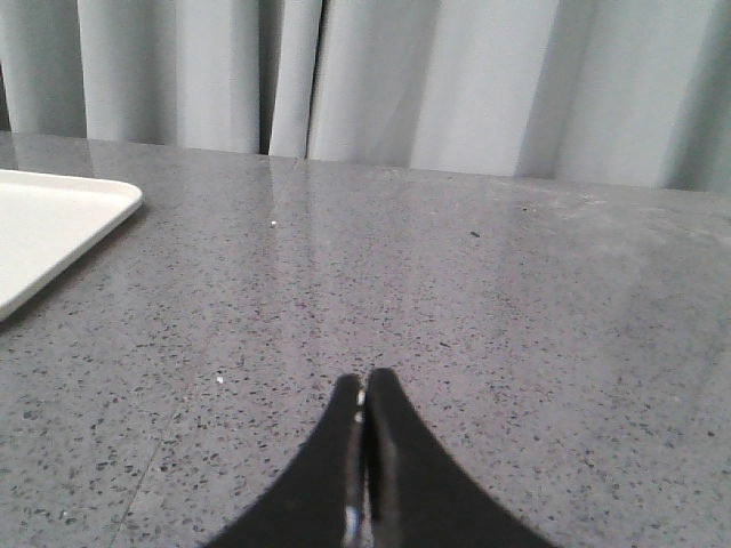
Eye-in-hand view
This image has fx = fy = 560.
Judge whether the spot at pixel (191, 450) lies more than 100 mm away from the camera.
Yes.
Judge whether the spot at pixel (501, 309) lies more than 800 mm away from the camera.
No.
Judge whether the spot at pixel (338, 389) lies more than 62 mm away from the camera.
Yes.
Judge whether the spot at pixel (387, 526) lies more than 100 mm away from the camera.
No.
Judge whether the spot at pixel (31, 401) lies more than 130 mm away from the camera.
Yes.
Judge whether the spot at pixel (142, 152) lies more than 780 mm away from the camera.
No.
